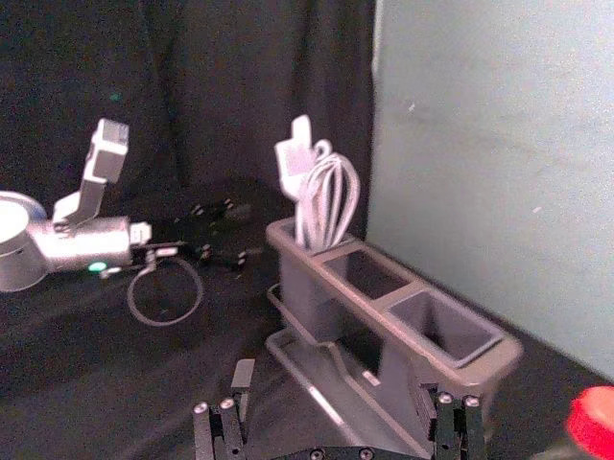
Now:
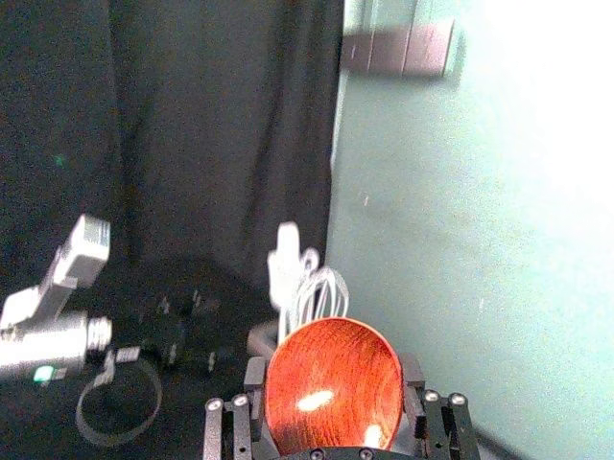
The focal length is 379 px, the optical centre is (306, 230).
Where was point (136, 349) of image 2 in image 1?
[174, 248]
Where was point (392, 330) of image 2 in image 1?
[441, 242]
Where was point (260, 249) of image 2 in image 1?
hidden
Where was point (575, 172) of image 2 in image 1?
out of view
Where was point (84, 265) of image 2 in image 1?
[106, 159]
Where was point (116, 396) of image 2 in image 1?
[167, 294]
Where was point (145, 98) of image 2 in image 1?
[172, 14]
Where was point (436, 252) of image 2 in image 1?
[488, 156]
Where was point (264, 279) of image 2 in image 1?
hidden
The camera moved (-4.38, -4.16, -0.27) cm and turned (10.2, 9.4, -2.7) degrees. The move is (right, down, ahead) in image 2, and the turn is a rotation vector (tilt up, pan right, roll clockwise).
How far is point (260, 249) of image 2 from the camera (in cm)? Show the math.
Match in image 1: hidden, so can't triangulate
Estimated depth ≈ 100.0 cm
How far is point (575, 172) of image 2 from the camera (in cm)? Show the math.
Match in image 1: out of view, so can't triangulate
Estimated depth ≈ 62.9 cm
